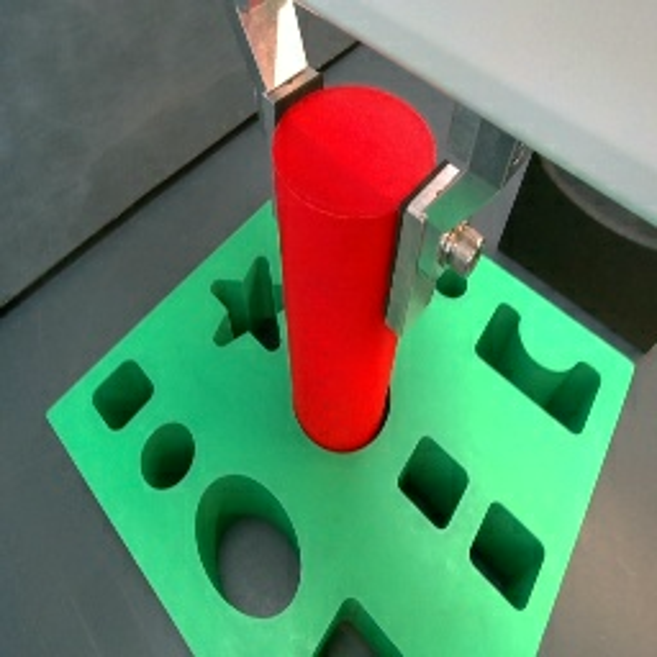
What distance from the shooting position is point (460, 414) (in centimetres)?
20.7

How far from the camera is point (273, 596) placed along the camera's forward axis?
21.5 cm

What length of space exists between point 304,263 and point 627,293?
252mm

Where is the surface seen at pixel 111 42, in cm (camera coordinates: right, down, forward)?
(-16.9, -17.5, 32.2)

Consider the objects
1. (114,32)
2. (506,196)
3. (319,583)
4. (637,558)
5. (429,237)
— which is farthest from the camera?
(506,196)

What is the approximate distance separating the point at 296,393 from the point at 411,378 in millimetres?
66

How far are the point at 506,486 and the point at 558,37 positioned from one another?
0.545ft

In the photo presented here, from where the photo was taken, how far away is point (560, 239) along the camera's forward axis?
0.915 ft

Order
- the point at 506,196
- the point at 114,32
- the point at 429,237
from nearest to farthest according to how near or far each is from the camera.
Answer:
the point at 429,237 → the point at 114,32 → the point at 506,196

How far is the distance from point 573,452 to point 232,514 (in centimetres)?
17.9

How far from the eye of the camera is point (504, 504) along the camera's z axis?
186 millimetres

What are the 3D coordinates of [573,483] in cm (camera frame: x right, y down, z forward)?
(12.1, 5.5, 19.1)

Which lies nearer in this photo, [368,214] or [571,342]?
[368,214]

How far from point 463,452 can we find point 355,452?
5.3cm

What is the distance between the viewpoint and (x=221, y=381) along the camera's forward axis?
0.216m

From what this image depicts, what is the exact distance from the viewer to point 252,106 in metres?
0.413

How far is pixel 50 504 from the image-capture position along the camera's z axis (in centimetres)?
23.5

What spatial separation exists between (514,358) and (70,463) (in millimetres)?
274

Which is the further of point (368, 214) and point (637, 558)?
point (637, 558)

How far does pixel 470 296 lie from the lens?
9.52 inches

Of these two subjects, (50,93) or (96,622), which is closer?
(96,622)

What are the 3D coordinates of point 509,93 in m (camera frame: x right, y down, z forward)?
(0.031, -0.030, 0.066)

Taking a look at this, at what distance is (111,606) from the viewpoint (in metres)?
0.211
